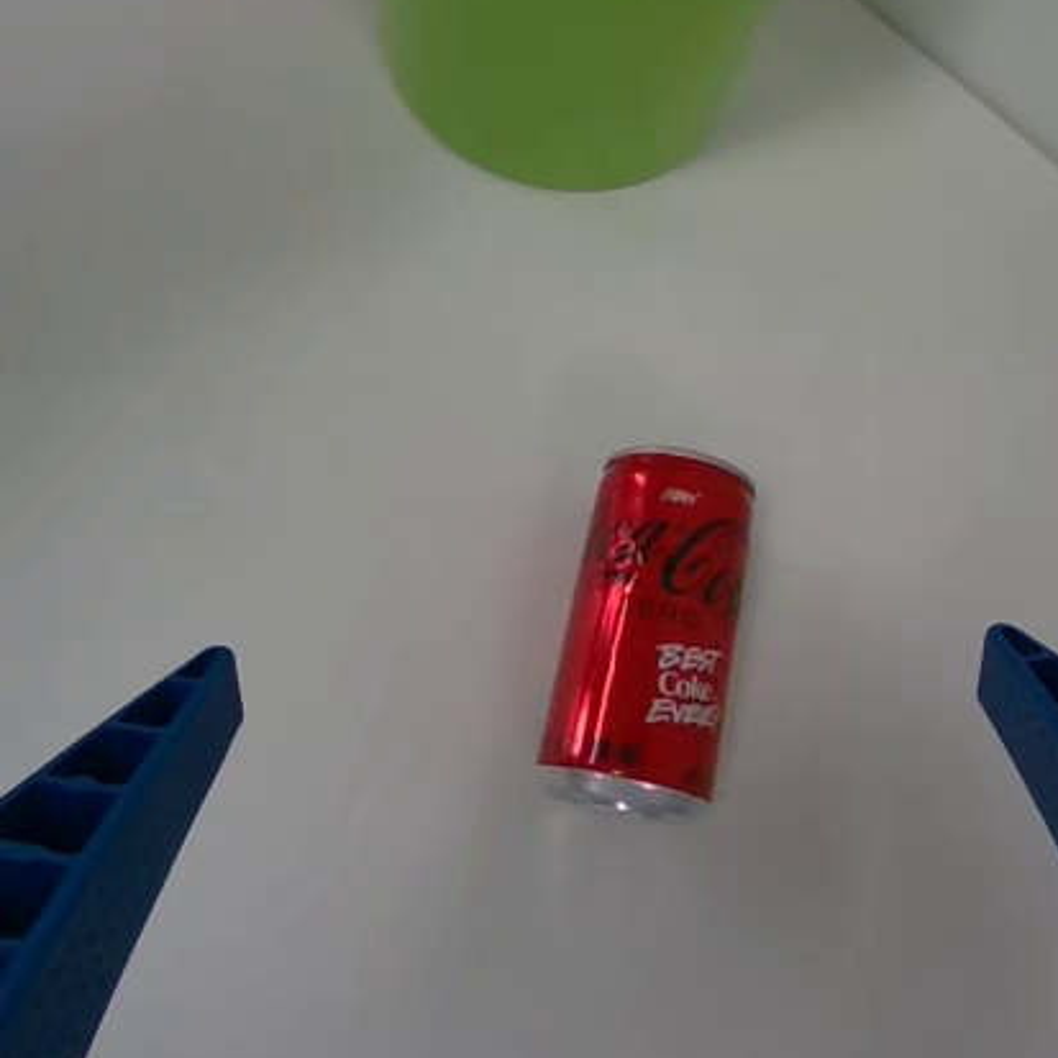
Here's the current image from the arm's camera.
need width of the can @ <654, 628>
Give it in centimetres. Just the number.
5.1

